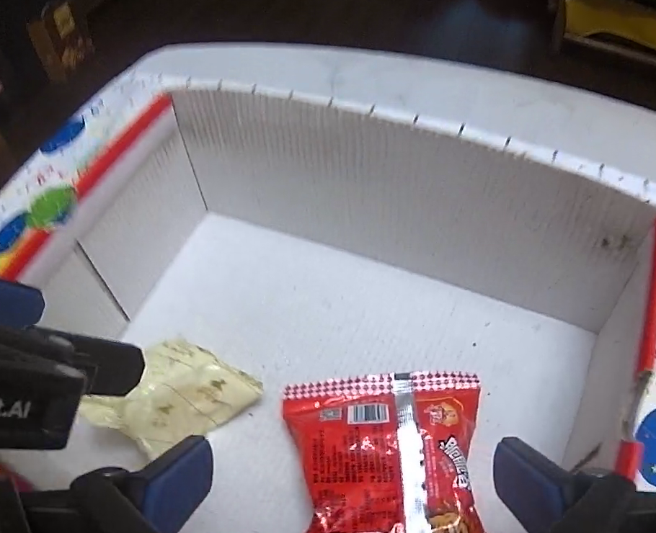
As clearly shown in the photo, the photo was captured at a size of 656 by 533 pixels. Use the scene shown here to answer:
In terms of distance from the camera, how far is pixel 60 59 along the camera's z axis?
1960 millimetres

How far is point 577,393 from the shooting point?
26.9cm

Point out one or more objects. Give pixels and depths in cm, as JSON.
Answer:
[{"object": "red snack packet", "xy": [392, 469], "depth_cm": 22.7}]

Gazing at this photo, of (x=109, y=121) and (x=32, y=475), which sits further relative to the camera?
(x=109, y=121)

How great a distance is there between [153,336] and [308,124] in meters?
0.159

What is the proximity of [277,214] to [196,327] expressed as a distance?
8.9cm

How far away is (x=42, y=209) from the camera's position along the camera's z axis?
0.412 meters

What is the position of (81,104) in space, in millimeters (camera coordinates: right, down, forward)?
(-962, -647, 1878)

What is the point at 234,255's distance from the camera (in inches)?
13.91

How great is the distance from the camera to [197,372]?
264mm

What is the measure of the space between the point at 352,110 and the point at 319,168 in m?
0.047

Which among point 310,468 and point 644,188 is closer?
point 310,468

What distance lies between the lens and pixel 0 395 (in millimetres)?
96

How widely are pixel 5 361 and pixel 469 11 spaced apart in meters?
2.310

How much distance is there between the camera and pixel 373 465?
0.753 feet

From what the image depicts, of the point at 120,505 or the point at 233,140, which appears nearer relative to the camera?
the point at 120,505

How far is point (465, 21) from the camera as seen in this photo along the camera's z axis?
1974 millimetres

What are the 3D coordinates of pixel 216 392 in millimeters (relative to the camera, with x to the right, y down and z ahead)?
(-57, 64, 265)
